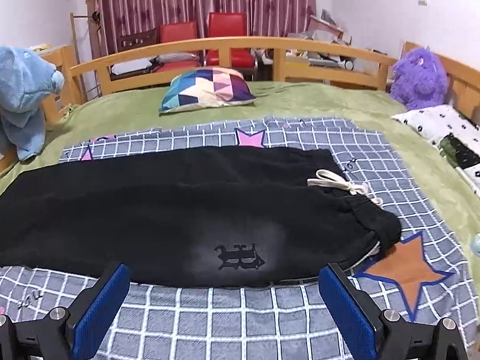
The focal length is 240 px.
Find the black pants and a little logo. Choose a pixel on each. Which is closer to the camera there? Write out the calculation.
Black pants: at (162, 206), depth ≈ 39.5 cm
Little logo: at (239, 256), depth ≈ 33.4 cm
Comparison: 33.4 < 39.5
Answer: little logo
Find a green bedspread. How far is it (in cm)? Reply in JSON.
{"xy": [315, 99], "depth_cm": 91.9}
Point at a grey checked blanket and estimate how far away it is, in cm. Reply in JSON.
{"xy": [219, 340], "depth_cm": 24.8}
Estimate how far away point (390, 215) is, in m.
0.310
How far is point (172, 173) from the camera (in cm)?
50.2
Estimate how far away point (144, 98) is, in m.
0.980
